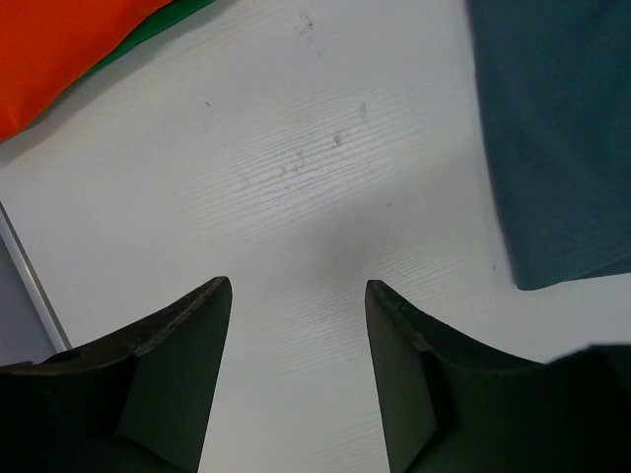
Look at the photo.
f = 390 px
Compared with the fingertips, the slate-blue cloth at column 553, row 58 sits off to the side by 171 mm right.
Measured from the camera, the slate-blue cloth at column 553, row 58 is 261 mm away.
